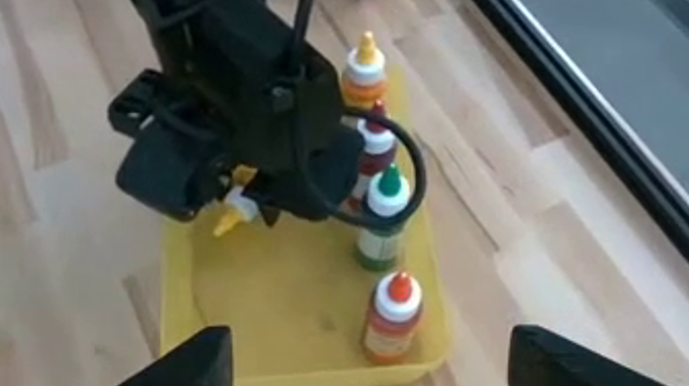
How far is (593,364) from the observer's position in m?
0.092

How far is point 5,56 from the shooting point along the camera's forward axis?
24.43 inches

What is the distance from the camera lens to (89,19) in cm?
64.9

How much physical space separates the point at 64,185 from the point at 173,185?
0.670 feet

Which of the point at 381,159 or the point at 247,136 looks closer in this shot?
the point at 247,136

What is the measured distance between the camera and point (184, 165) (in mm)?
396

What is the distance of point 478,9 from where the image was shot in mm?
669

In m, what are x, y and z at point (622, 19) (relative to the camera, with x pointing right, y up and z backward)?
(0.749, 0.466, -1.866)

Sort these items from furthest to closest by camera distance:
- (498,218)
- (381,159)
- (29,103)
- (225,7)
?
1. (29,103)
2. (498,218)
3. (381,159)
4. (225,7)

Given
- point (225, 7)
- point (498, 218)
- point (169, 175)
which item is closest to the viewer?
point (225, 7)

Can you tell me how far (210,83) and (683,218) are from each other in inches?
15.44

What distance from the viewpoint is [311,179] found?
1.321ft

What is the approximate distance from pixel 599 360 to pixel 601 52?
6.104ft

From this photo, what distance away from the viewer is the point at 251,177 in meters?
0.454

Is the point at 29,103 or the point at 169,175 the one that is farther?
the point at 29,103

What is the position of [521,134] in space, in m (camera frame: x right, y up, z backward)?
(0.153, 0.050, -0.591)

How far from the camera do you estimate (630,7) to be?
189.1 cm

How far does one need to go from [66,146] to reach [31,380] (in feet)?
0.676

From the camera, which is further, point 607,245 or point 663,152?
point 663,152

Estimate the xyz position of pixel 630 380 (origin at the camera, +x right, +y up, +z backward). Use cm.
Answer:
(3.7, -2.5, -8.6)

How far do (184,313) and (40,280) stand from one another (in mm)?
118

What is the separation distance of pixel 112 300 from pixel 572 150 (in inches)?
15.74

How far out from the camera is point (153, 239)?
0.526 metres
